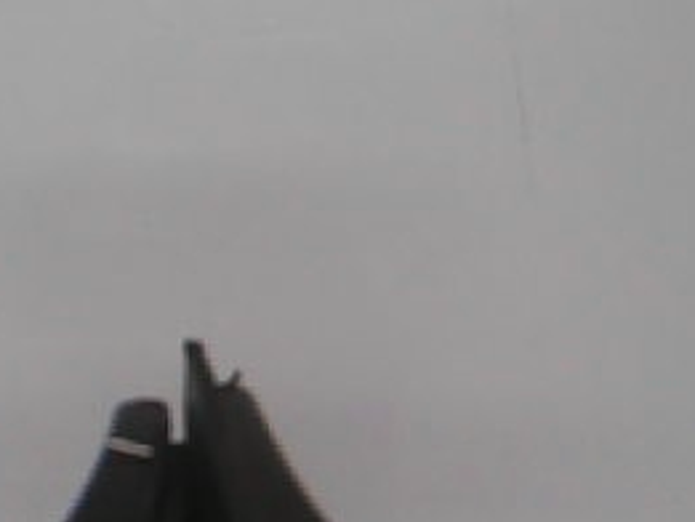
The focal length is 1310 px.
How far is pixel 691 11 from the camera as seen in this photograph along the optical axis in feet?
1.136

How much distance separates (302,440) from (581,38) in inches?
5.10

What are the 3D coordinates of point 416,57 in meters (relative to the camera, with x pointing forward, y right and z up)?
(0.343, 0.018, 0.053)

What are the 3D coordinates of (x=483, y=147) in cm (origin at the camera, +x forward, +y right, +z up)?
(34.9, 3.5, 3.0)

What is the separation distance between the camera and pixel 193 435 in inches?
4.19

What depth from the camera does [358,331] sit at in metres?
0.357

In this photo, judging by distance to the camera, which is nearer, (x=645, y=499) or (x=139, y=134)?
(x=139, y=134)

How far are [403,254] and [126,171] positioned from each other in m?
0.077

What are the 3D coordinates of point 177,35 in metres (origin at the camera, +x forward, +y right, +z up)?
(0.339, -0.044, 0.059)

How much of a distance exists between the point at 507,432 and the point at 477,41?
10.5 centimetres

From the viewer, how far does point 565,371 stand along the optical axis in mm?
362

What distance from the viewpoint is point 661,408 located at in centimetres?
36.6

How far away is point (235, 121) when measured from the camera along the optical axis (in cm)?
34.4

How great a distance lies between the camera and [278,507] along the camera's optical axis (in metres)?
0.094

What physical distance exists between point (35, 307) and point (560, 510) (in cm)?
15.1

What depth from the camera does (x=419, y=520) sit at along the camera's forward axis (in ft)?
1.214

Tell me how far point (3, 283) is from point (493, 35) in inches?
5.75

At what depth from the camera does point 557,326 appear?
1.180ft

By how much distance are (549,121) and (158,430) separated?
0.256m
